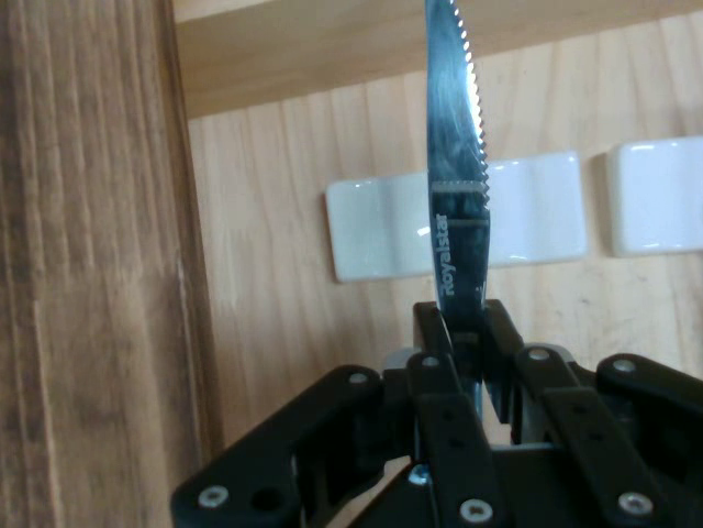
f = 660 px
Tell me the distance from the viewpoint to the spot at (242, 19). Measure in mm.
It's roughly 233 mm from the lens.
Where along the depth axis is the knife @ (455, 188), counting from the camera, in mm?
It's roughly 180 mm from the lens.
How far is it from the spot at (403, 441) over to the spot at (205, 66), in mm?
About 179 mm, straight-line.
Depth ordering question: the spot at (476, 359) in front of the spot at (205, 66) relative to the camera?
Yep.
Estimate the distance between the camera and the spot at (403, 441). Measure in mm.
Around 146 mm.
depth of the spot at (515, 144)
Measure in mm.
285 mm from the camera.
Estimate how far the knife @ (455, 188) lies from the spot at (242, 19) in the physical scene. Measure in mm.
About 106 mm.
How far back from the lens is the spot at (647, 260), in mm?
270 mm from the camera.
